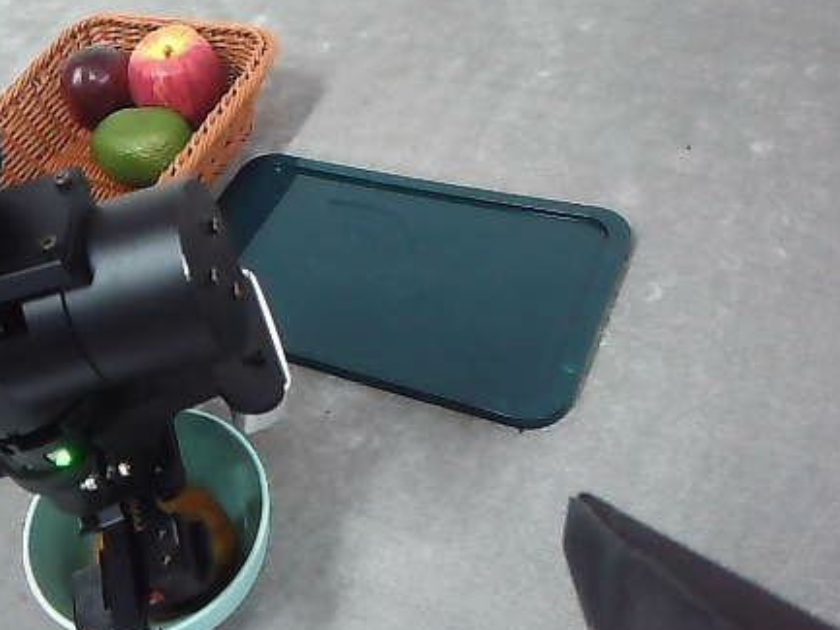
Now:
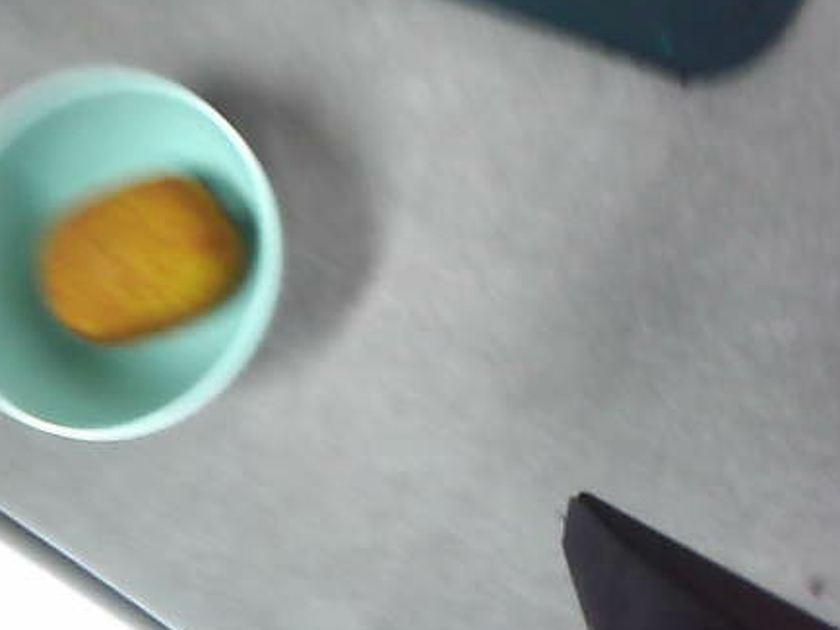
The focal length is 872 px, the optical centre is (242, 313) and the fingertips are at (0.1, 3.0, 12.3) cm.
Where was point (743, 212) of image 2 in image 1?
[571, 500]
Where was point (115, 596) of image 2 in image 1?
out of view
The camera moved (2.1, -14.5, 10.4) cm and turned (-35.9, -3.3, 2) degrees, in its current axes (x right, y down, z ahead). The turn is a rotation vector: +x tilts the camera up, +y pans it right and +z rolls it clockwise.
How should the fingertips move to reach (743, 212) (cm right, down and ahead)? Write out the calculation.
Match in image 1: (571, 500)
Lens distortion: small
Corrected for the turn = (571, 500) rotated by (35.9, 3.3, -2) degrees = (655, -89)
Shift in y = -89 - 212 = -301 px
Pixels from centre = -89 - 313 = -402 px
Depth = (focal length * move down - pixels from centre * move ahead) / shift = (872 * (-14.5) - (-402) * 10.4) / (-301) = (-12644 - (-4180.8)) / (-301) = -8463.2 / (-301) = 28.1 cm
Right of the camera ≈ 16.0 cm
Down from the camera ≈ -3.2 cm
Offset = (right, down, depth) - fingertips = (16.0, -3.2, 28.1) - (0.1, 3.0, 12.3) = (15.9, -6.2, 15.8) cm
Between the fingers? no
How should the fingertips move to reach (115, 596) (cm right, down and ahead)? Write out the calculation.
Match in image 1: out of view, so can't triangulate
Estimated depth ≈ 33.0 cm
Right of the camera = (x - centre x) * depth / focal length = (115 - 242) * 33.0 / 872 = -4.8 cm
Down from the camera = (y - centre y) * depth / focal length = (596 - 313) * 33.0 / 872 = 10.7 cm
Offset = (right, down, depth) - fingertips = (-4.8, 10.7, 33.0) - (0.1, 3.0, 12.3) = (-4.9, 7.7, 20.7) cm
Between the fingers? no
